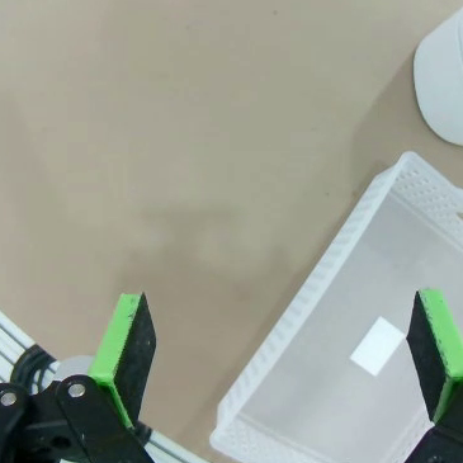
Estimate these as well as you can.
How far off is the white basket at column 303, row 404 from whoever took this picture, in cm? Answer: It's roughly 40.2 cm from the lens.
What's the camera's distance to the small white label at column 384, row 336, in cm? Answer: Approximately 42.8 cm.
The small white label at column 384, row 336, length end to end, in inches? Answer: It measures roughly 2.0 in.
